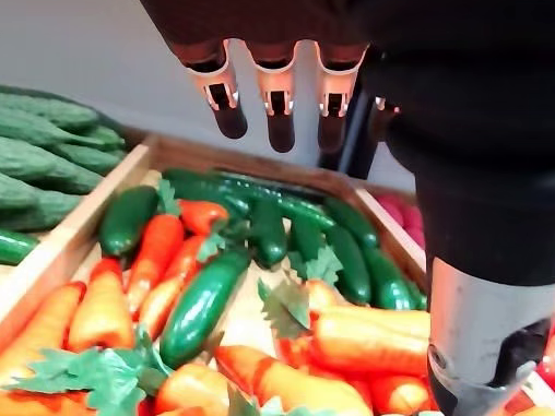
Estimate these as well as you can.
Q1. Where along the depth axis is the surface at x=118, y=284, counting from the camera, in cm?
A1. 32.1 centimeters

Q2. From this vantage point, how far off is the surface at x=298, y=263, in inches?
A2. 15.7 inches

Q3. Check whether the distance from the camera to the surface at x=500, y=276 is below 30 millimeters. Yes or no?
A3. no

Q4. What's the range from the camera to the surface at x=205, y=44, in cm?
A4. 10.2 centimeters

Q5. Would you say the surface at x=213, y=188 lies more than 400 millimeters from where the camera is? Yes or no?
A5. yes

